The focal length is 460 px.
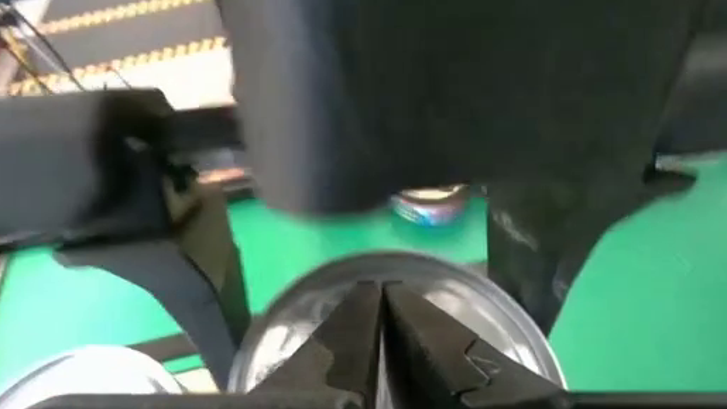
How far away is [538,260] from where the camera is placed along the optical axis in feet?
0.403

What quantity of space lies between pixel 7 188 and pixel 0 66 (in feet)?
9.303

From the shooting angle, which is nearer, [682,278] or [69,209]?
[69,209]

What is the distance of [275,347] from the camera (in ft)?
0.381

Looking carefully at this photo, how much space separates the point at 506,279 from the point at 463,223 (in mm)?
279

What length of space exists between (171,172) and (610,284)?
359 millimetres

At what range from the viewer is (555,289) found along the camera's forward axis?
0.127 metres

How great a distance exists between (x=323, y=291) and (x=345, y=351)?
58 millimetres

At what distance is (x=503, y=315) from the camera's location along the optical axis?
0.124 meters

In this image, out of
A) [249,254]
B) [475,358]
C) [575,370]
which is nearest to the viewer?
[475,358]

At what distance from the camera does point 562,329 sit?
0.348 metres

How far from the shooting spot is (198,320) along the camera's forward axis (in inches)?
4.48

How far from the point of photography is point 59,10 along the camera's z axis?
2.357 m

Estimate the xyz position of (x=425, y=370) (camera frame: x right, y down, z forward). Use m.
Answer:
(0.009, 0.025, 0.069)

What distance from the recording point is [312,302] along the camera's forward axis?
124mm

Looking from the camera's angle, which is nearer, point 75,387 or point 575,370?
point 75,387

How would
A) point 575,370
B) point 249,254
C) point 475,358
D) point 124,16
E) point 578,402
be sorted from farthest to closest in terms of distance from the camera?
point 124,16 → point 249,254 → point 575,370 → point 475,358 → point 578,402

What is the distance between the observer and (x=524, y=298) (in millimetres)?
130

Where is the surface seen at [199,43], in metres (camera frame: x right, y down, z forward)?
(-0.718, -0.706, 1.976)

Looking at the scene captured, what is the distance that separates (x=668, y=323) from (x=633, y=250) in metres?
0.064

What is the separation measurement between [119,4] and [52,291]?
2385 mm

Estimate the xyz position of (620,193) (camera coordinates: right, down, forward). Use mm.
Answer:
(62, -2, 113)

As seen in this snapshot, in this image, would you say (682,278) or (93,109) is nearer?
(93,109)
